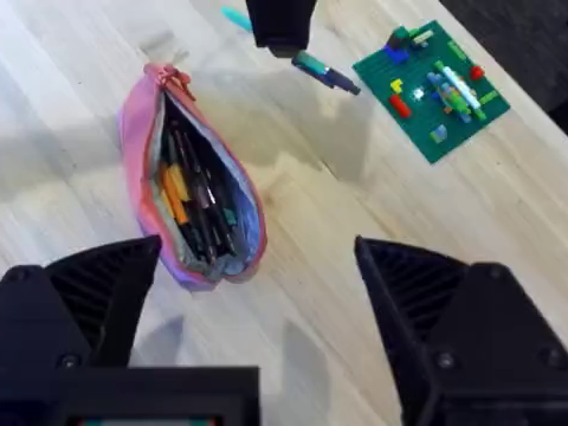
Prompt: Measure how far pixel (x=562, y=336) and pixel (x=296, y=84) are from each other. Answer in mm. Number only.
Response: 423

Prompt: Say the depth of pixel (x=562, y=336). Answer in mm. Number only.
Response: 516

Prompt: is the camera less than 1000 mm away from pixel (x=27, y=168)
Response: Yes.

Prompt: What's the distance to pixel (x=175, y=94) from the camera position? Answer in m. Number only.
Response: 0.383

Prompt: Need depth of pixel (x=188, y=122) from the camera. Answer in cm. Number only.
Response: 41.3

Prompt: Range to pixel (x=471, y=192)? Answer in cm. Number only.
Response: 54.5

